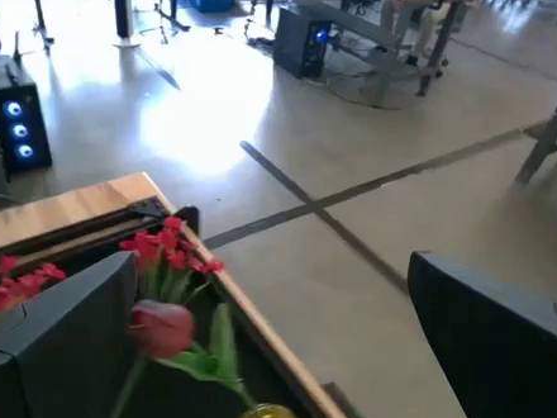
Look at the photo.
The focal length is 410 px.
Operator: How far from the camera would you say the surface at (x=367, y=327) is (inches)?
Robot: approximately 64.9 inches
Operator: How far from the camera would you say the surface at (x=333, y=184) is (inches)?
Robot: approximately 93.0 inches
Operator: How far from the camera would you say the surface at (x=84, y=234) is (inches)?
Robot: approximately 26.7 inches
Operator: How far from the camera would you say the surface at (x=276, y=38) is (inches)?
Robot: approximately 141.0 inches
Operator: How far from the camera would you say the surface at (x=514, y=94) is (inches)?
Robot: approximately 146.2 inches
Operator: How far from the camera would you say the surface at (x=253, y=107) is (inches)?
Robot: approximately 117.6 inches
